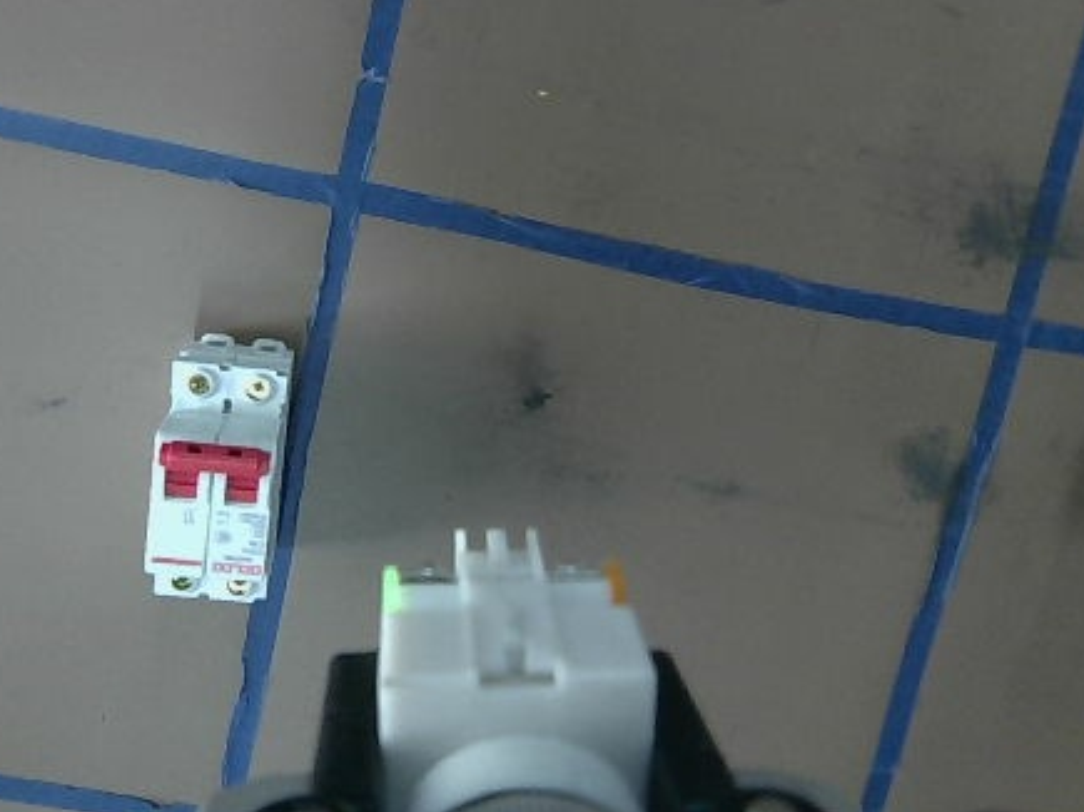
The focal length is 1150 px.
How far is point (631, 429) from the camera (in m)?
0.410
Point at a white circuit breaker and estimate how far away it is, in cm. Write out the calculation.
Location: (220, 437)
Edge pixels: (203, 597), (230, 337)
Apparent size = sqrt((230 - 203)^2 + (597 - 337)^2) = 261 px
Physical size ≈ 8.4 cm
Distance = focal length * physical size / apparent size = 1150 * 8.4 / 261 = 37.0 cm
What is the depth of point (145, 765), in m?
0.422
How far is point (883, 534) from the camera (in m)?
0.422
